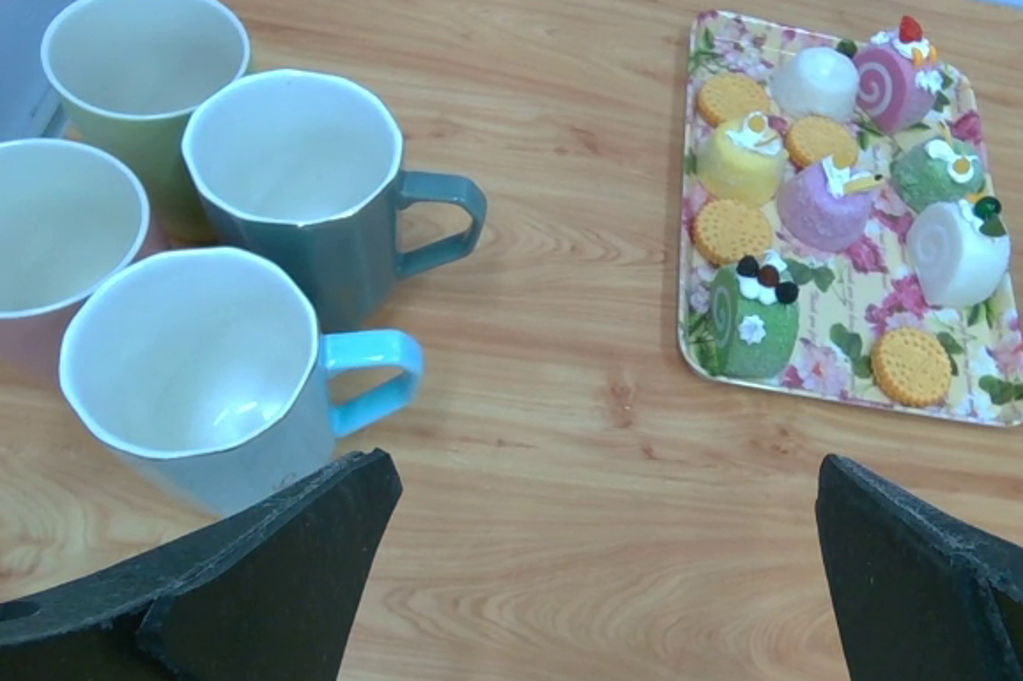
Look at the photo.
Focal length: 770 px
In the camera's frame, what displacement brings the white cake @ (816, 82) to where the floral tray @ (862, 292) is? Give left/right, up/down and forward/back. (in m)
right 0.016 m, then down 0.145 m, then back 0.040 m
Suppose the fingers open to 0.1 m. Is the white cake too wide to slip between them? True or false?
false
